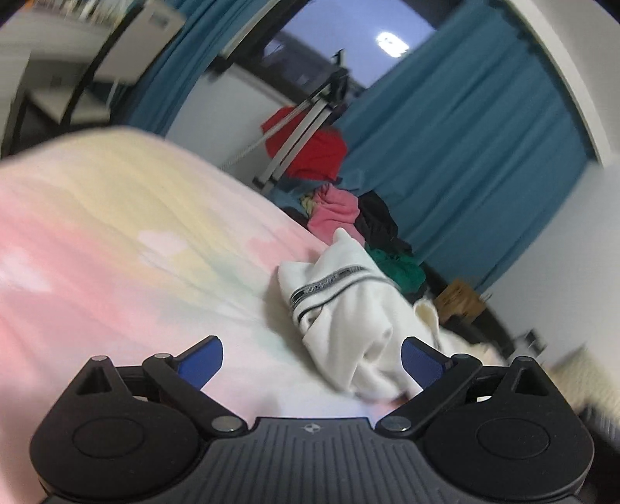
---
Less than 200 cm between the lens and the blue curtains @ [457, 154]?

Yes

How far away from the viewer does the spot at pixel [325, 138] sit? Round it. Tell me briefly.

It's roughly 118 cm from the lens.

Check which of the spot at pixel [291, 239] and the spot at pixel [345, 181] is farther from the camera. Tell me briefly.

The spot at pixel [345, 181] is farther.

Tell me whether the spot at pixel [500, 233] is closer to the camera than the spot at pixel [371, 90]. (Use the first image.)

No

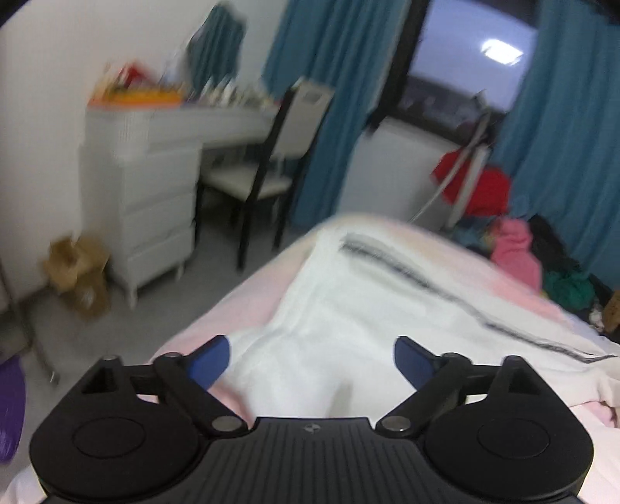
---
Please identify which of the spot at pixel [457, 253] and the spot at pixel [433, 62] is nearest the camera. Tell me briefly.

the spot at pixel [457, 253]

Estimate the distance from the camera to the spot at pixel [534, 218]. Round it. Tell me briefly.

The spot at pixel [534, 218] sits about 128 cm away.

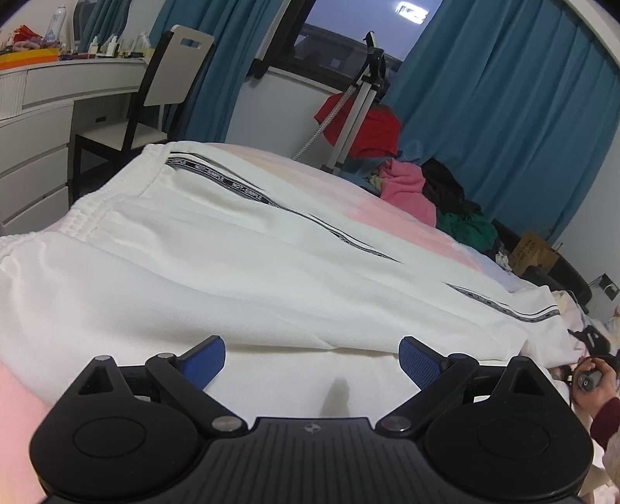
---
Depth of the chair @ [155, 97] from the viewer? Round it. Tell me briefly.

It's about 91 cm away.

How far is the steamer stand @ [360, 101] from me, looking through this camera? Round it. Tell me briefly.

I'd estimate 103 cm.

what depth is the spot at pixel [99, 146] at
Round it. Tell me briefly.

Roughly 93 cm from the viewpoint.

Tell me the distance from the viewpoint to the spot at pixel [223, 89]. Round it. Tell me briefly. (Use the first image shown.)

The camera is 138 cm from the spot at pixel [223, 89].

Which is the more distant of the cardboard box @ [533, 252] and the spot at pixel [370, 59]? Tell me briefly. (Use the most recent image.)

The farther one is the cardboard box @ [533, 252].

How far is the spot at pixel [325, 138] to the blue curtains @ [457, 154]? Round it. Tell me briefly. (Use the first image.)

Looks like 89 cm.

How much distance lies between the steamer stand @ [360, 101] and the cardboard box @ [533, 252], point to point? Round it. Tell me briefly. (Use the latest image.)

About 134 cm apart.

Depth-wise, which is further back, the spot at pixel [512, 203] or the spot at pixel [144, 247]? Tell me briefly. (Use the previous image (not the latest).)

The spot at pixel [512, 203] sits farther back.

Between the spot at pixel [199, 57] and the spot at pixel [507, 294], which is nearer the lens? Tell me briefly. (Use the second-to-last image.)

Closer: the spot at pixel [507, 294]

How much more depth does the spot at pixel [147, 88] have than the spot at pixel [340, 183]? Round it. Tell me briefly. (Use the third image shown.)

Estimated 25 cm.

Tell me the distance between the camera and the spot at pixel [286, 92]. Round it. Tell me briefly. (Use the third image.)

Somewhere near 149 cm.

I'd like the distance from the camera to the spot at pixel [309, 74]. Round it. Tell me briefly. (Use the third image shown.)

I'd say 143 cm.

